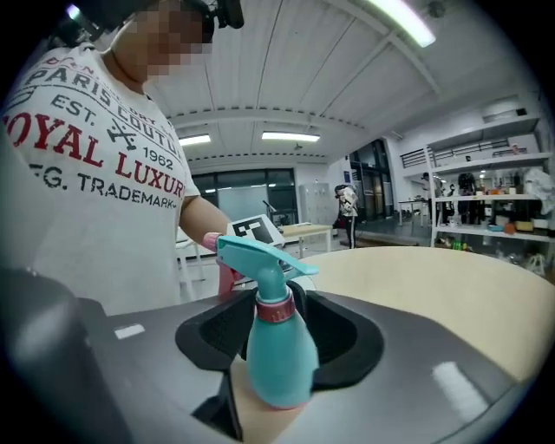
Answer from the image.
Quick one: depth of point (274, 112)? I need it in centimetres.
About 192 centimetres

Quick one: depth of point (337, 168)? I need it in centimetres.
About 442 centimetres

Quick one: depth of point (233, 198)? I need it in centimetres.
About 404 centimetres

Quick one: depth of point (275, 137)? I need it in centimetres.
About 226 centimetres

